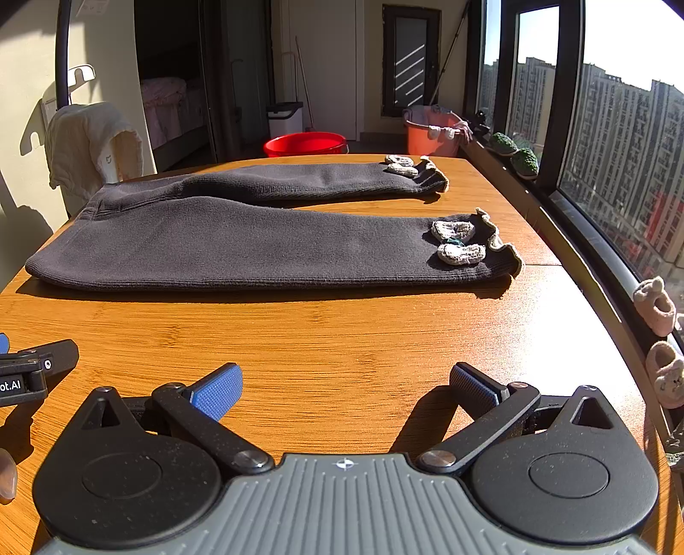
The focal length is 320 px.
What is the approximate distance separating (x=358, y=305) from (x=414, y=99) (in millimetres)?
2407

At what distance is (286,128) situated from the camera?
5.737ft

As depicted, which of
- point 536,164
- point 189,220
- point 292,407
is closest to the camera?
point 292,407

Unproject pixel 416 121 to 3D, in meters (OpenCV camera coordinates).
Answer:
(0.464, -1.101, 1.837)

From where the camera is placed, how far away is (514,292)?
197mm

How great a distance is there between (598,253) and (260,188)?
94.6cm

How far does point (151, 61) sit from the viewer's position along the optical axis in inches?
46.80

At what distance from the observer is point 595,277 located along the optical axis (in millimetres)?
708

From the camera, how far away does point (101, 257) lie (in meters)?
0.240

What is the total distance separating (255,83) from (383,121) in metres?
0.990

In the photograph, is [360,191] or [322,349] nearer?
[322,349]

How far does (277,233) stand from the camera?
248mm

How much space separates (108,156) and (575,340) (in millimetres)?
688

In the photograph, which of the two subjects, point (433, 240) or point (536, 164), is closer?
point (433, 240)

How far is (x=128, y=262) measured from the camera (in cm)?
22.9

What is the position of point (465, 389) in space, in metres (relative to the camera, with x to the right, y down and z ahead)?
(0.046, 0.039, 0.111)

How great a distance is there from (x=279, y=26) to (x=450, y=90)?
1359mm

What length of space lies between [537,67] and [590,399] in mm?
1732

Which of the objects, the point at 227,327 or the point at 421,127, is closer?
the point at 227,327

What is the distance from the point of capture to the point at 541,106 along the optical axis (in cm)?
113.0

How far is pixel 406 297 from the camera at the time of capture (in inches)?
7.72

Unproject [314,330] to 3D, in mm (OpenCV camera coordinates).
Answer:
(-17, 23, 174)

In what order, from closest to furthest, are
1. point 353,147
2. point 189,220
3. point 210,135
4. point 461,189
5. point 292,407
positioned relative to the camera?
point 292,407
point 189,220
point 461,189
point 210,135
point 353,147
